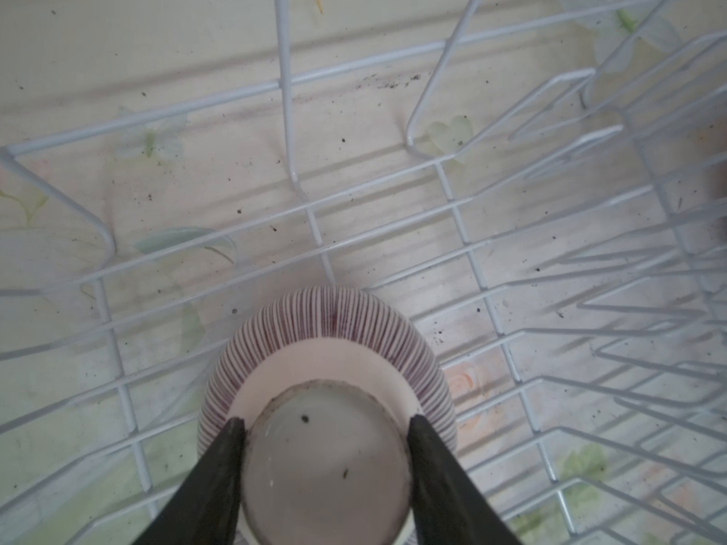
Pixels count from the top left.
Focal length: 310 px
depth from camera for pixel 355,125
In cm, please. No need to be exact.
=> 20
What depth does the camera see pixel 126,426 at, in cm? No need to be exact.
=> 15
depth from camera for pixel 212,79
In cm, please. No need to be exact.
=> 18
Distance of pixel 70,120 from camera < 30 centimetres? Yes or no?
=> Yes.
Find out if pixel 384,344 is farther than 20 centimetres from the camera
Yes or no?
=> No.
